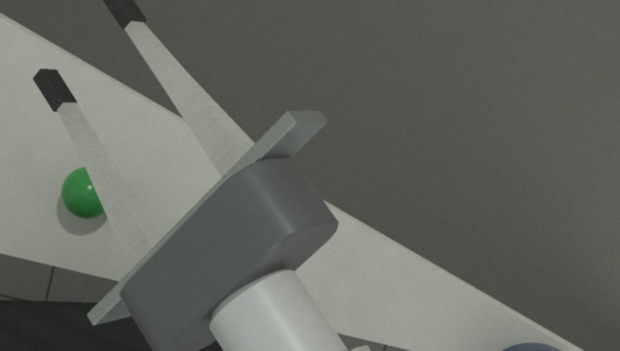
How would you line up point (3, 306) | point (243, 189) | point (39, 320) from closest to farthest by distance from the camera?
point (243, 189), point (39, 320), point (3, 306)

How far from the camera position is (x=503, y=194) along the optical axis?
1.50 meters

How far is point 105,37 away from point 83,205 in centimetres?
78.8

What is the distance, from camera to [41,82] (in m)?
0.45

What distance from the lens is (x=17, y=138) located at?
777mm

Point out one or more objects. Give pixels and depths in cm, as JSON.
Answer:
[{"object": "ball", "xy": [81, 195], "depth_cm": 73.9}]

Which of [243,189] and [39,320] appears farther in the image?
[39,320]

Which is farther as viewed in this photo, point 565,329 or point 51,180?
point 565,329

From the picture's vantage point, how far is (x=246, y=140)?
1.324 feet

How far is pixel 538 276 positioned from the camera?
1.50 metres

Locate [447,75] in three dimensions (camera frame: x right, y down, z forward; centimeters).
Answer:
(20.0, -14.6, 148.9)

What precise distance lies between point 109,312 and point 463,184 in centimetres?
111.1

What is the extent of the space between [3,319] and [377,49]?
888 mm

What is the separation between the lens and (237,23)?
1484mm

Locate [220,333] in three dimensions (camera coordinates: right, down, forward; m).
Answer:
(-0.034, 0.060, 0.389)

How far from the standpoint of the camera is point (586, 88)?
4.888 feet

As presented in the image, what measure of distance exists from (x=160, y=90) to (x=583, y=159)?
24.66 inches

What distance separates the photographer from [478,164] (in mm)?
1495
